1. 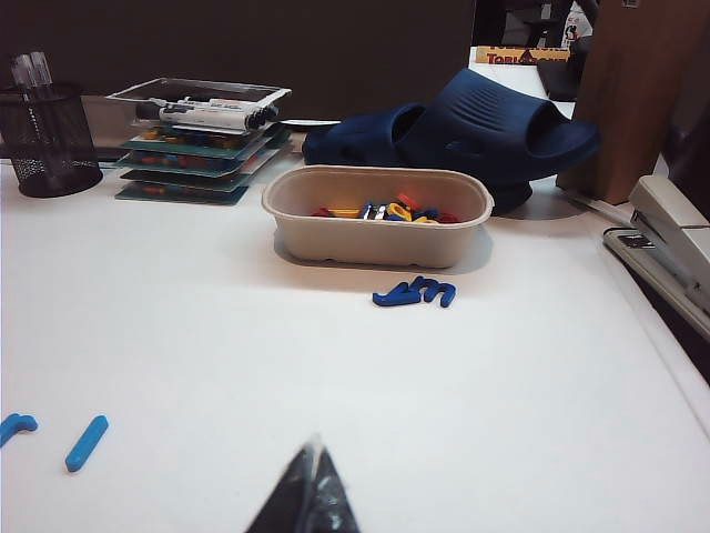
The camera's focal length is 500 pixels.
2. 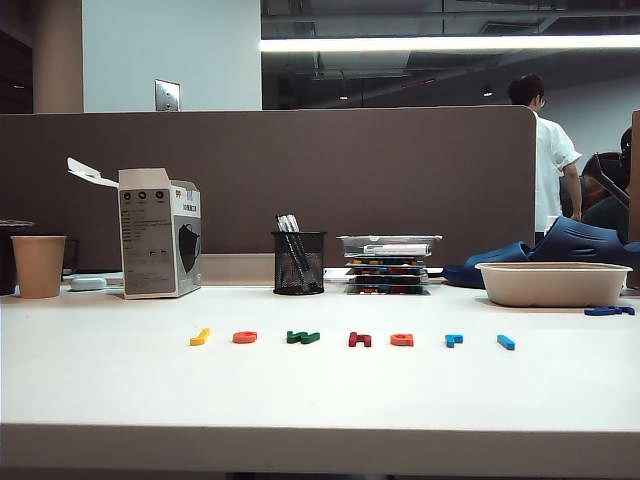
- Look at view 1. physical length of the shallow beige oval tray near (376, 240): 0.17 m
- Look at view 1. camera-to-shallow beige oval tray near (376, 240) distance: 0.40 m
